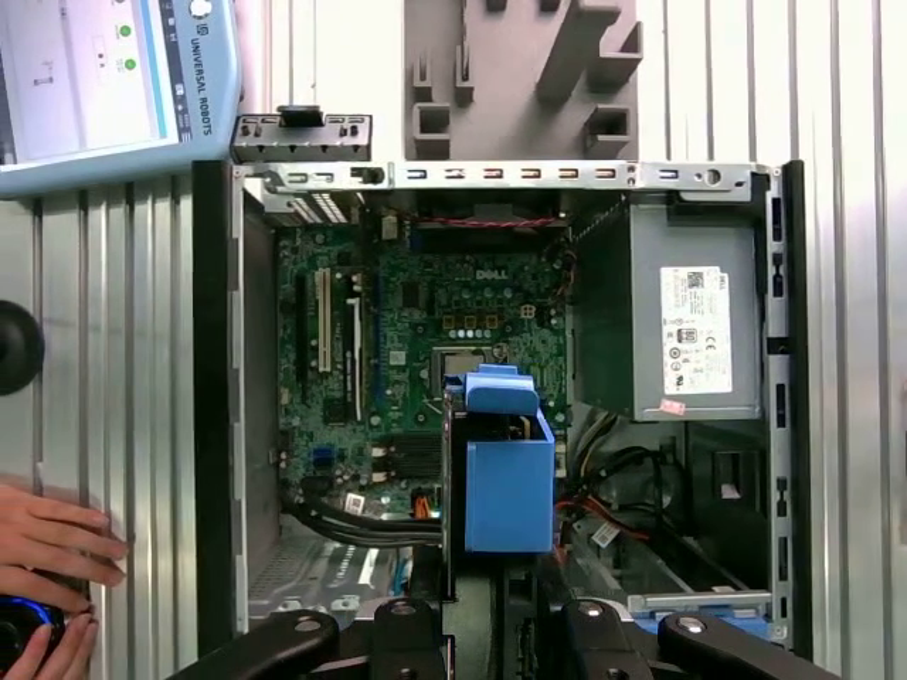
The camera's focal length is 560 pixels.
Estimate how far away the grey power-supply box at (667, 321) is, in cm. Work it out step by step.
Actual span ≈ 13.3 cm
Edges: (667, 200), (667, 418)
Apparent span = 418 - 200 = 218 px
Distance from the camera = focal length × actual span / apparent span = 560 × 13.3 / 218 = 34.2 cm
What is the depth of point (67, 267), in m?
0.483
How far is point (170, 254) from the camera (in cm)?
48.7
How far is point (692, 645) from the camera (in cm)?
9.9
